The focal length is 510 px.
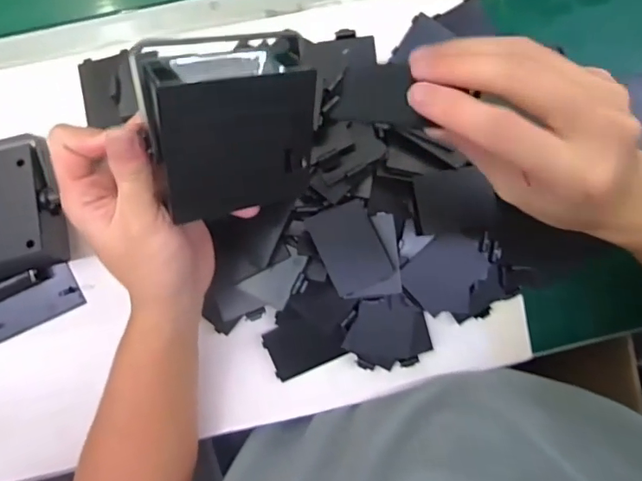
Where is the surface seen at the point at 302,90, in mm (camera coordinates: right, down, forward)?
(-10, -81, 275)

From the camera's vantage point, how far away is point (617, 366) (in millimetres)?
477

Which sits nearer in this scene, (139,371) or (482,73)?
(482,73)

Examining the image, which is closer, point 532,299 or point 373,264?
point 373,264

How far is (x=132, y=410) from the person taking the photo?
1.104ft

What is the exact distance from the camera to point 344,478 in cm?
31.4

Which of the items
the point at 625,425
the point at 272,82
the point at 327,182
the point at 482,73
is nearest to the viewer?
the point at 482,73

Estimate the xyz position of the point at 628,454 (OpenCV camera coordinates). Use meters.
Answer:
(0.169, 0.118, 0.279)

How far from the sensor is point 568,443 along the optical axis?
11.74 inches

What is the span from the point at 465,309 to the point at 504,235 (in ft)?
0.214

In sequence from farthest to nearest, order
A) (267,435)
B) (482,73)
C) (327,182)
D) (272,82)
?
(267,435), (327,182), (272,82), (482,73)

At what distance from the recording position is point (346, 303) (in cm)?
39.8

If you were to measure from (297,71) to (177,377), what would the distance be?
21.3cm

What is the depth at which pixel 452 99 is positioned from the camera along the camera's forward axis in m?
0.219

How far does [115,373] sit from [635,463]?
312 millimetres

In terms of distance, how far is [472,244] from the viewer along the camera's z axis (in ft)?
1.287

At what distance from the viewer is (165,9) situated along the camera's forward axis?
39.6 centimetres

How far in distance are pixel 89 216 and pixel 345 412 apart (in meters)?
0.245

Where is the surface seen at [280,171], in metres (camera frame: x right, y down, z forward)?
(-0.023, -0.040, 0.294)

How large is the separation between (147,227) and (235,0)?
214 millimetres

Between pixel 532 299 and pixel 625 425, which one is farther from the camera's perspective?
pixel 532 299

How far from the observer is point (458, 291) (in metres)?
0.397

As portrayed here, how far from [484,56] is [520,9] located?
228mm
